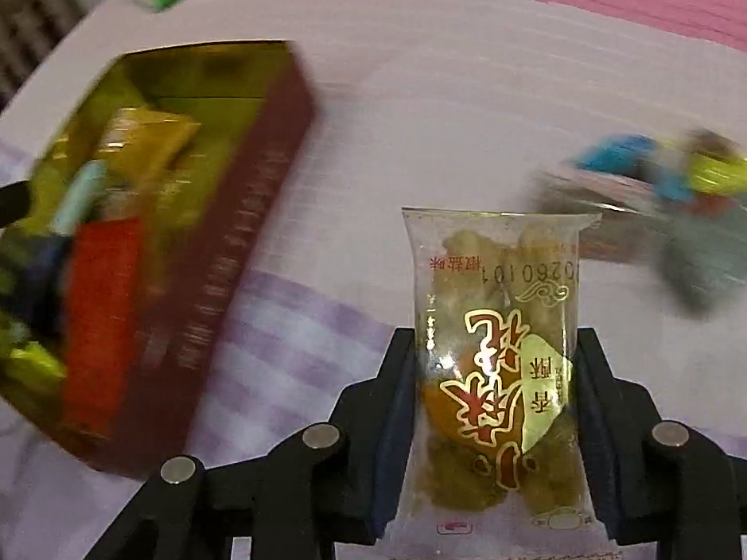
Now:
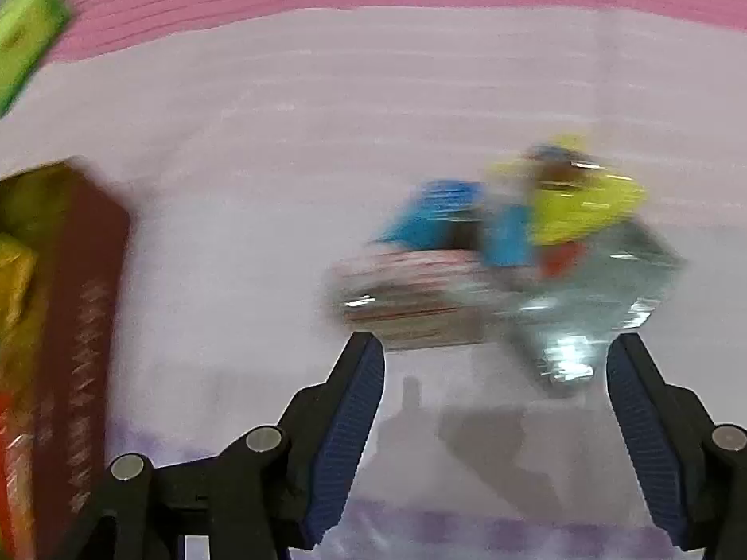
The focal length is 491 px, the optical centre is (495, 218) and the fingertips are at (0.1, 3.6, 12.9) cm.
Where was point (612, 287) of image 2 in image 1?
out of view
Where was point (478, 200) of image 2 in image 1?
[654, 149]
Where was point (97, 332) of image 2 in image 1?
[268, 190]
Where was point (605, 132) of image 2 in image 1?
[741, 138]
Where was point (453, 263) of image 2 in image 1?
[635, 187]
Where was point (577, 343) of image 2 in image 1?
[719, 263]
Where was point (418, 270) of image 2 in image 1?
[610, 185]
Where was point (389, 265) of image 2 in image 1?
[586, 176]
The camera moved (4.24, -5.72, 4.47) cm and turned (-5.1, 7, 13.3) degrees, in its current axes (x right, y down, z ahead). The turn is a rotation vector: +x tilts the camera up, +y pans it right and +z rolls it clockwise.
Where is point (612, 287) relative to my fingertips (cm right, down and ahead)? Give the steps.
Match in image 1: out of view, so can't triangulate
Depth ~ 15.9 cm
Right of the camera = (x - centre x) * depth / focal length = (612 - 495) * 15.9 / 491 = 3.8 cm
Down from the camera = (y - centre y) * depth / focal length = (287 - 218) * 15.9 / 491 = 2.2 cm
From the fingertips = (right, down, depth) - fingertips = (3.8, 2.2, 15.9) - (0.1, 3.6, 12.9) = (3.7, -1.4, 3.0) cm
Between the fingers? no
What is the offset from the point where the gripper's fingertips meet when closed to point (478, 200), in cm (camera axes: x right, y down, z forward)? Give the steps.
Match in image 1: (654, 149)
Lens distortion: small
Without the rotation = (654, 149) rotated by (5.1, -7, -13.3) degrees = (568, 79)
Shift in y = 79 - 200 = -121 px
Pixels from centre = 79 - 218 = -139 px
Depth = (focal length * move down - pixels from centre * move ahead) / shift = (491 * (-5.72) - (-139) * 4.47) / (-121) = (-2808.52 - (-621.33)) / (-121) = -2187.19 / (-121) = 18.1 cm
Right of the camera = (x - centre x) * depth / focal length = (478 - 495) * 18.1 / 491 = -0.6 cm
Down from the camera = (y - centre y) * depth / focal length = (200 - 218) * 18.1 / 491 = -0.7 cm
From the fingertips = (right, down, depth) - fingertips = (-0.6, -0.7, 18.1) - (0.1, 3.6, 12.9) = (-0.7, -4.3, 5.2) cm
Between the fingers? no
